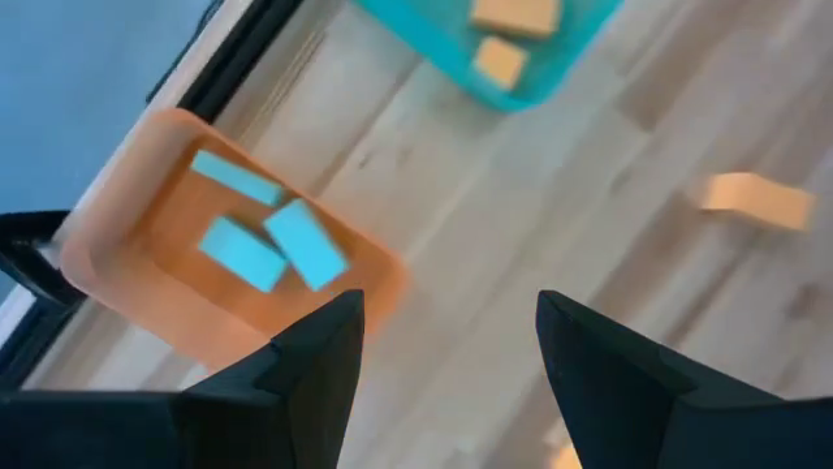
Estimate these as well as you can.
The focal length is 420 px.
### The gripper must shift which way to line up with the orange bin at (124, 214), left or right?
Left.

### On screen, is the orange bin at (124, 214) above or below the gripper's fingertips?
Above.

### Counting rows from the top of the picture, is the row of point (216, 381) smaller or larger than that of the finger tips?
Larger.

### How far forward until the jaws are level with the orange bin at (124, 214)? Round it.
Roughly 0.17 metres.

